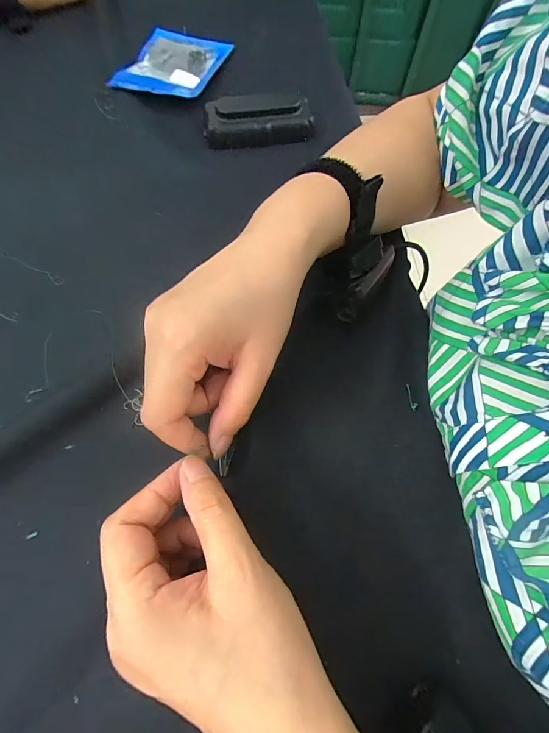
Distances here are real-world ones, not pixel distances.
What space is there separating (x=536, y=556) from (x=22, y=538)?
27.5 cm

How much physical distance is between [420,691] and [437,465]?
12.0 centimetres

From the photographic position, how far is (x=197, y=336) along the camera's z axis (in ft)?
0.568

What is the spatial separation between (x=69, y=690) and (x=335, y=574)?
15.6 cm

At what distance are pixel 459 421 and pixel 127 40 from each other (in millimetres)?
680

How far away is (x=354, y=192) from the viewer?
224 mm

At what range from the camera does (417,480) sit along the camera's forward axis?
24.0 cm

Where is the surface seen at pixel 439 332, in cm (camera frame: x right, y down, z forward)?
(11.0, -2.3, 24.0)

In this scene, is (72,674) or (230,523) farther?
(72,674)

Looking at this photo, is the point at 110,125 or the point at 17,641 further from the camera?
the point at 110,125

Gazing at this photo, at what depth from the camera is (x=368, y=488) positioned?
0.798 feet

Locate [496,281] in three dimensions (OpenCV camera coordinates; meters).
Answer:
(0.118, -0.045, 0.193)

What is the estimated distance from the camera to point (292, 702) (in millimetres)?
130

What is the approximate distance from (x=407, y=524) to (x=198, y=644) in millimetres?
153

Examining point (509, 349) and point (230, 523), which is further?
point (509, 349)

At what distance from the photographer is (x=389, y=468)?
244mm

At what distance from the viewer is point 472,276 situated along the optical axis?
219mm

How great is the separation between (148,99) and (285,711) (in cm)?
49.3

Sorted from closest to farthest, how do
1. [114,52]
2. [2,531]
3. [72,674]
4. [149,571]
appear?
[149,571]
[72,674]
[2,531]
[114,52]

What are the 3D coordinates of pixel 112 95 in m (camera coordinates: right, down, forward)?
(-0.176, -0.294, 0.391)

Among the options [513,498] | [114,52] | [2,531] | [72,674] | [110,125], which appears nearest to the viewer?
[513,498]

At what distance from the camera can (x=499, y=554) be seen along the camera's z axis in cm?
17.3

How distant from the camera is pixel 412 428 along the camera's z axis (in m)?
0.247
